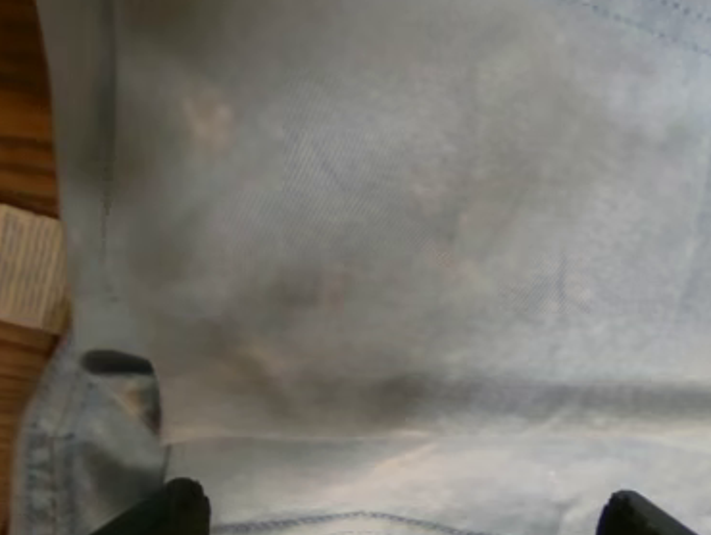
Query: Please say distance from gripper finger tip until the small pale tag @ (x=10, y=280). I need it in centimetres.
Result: 10
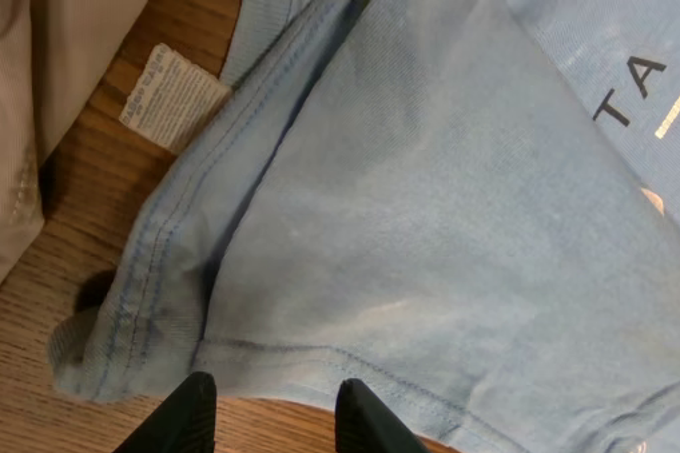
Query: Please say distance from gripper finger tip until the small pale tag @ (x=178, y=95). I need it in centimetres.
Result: 9
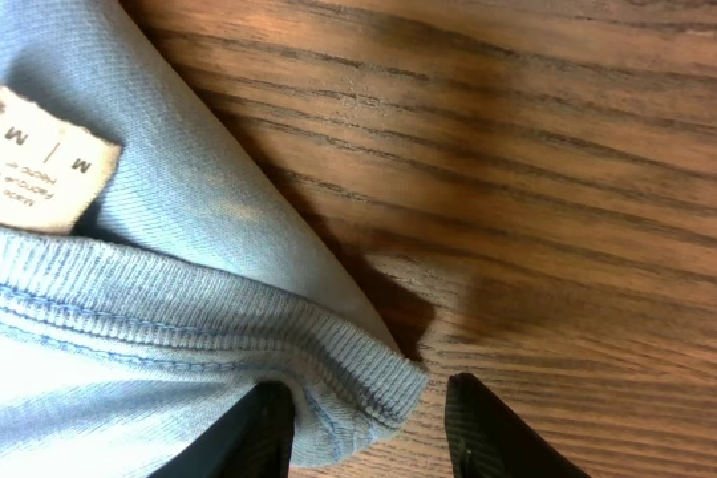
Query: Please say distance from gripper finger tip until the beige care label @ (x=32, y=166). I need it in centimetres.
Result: 8
